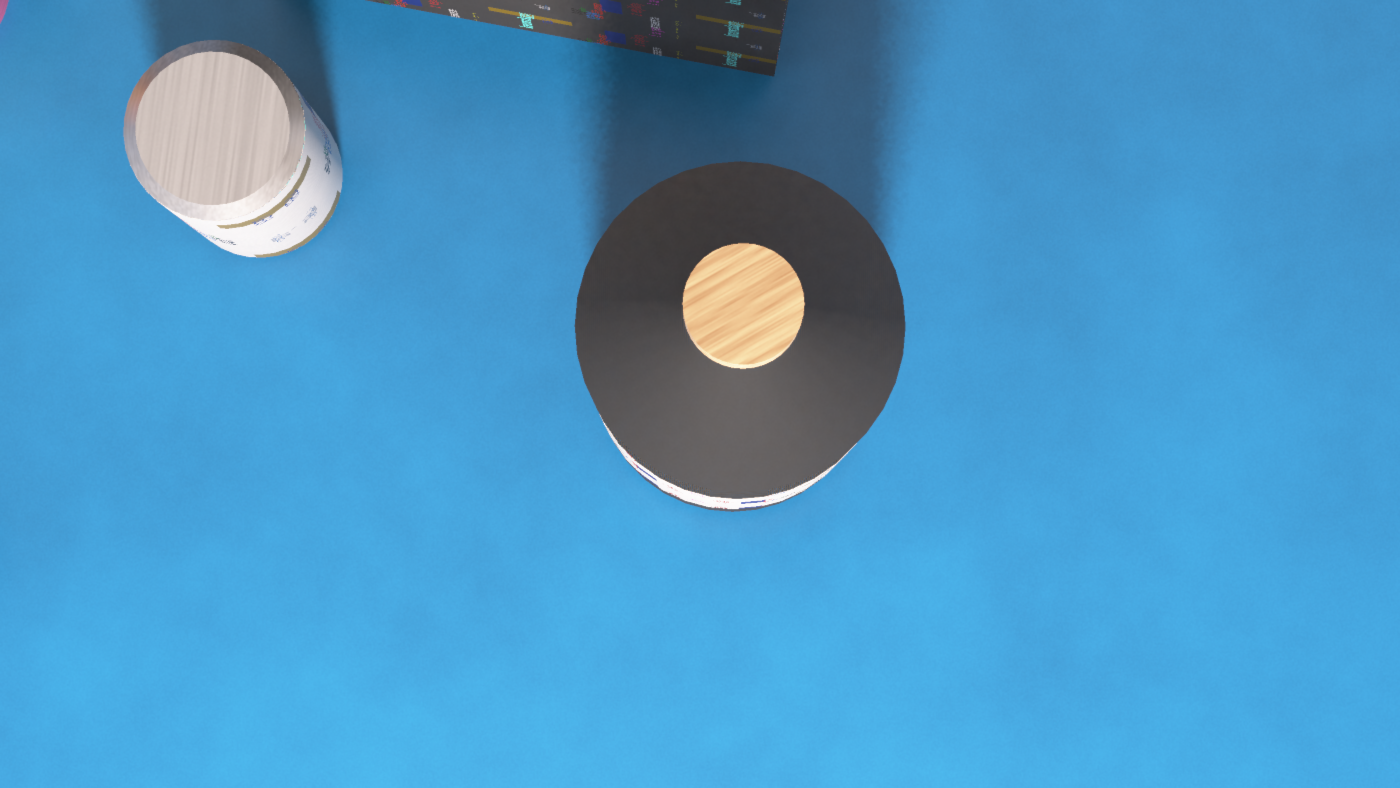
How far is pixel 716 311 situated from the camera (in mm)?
995

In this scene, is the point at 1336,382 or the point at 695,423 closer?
the point at 695,423

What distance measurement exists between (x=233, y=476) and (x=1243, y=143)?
0.344 m

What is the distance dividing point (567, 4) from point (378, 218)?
4.56 inches

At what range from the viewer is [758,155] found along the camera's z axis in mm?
1309

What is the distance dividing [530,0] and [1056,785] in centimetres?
30.3

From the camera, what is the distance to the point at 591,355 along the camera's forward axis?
1.066 m

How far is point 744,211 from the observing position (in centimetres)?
104.4

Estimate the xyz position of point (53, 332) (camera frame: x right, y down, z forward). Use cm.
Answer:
(-20.9, -2.0, 130.6)

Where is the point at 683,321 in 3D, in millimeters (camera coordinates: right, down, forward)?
(-4, -18, 1013)

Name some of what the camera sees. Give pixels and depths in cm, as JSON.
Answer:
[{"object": "bottle", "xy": [739, 333], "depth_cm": 99.5}]

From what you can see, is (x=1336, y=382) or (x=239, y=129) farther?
(x=1336, y=382)

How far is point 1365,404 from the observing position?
130.5 cm

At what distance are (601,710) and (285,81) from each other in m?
0.245

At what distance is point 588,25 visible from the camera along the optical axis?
1.272 meters

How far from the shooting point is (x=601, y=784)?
1.299 m

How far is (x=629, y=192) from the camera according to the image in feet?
4.294
